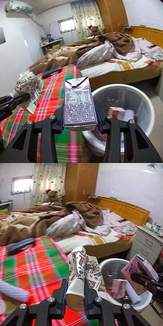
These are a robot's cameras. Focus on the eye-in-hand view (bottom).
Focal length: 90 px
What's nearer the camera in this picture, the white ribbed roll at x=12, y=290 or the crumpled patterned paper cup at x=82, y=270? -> the crumpled patterned paper cup
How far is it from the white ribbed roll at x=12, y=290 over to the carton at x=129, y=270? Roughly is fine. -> 28 cm
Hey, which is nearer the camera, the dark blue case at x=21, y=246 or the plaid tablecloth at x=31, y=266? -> the plaid tablecloth
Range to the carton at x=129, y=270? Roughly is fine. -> 16 cm
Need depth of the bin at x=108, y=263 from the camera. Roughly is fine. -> 36 cm
